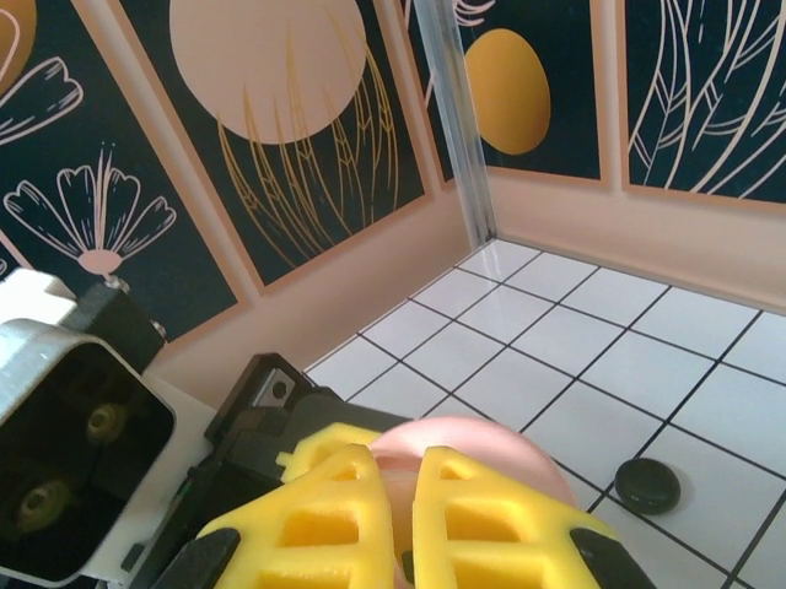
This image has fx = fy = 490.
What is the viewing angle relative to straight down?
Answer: 59°
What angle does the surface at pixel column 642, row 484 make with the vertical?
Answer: 88°
